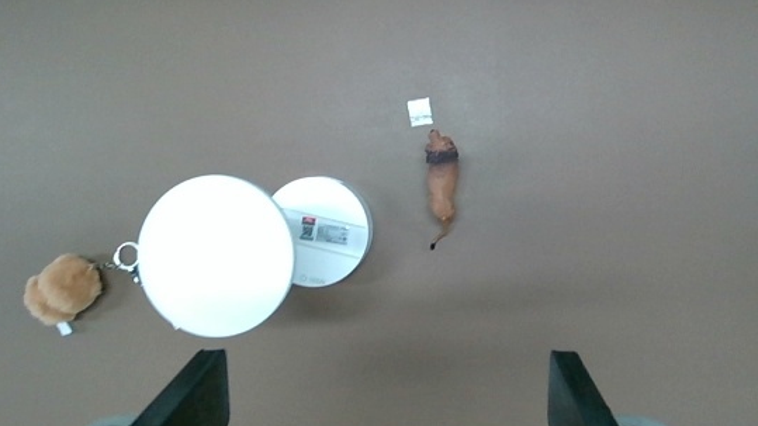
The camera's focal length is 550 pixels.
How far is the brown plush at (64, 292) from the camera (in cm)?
58.9
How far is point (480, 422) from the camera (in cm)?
59.6
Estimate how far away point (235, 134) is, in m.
0.62
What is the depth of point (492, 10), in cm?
61.3
